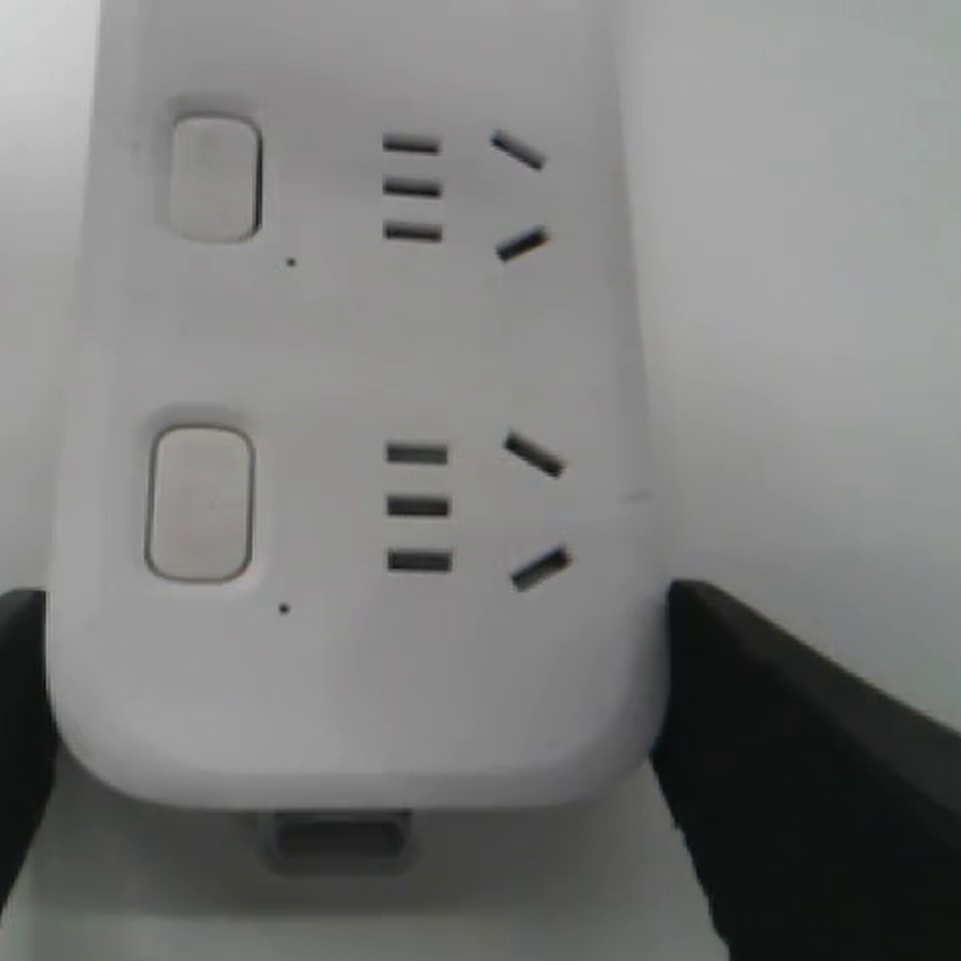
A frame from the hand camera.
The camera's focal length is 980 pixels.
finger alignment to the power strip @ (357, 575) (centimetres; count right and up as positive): [0.0, 2.0]
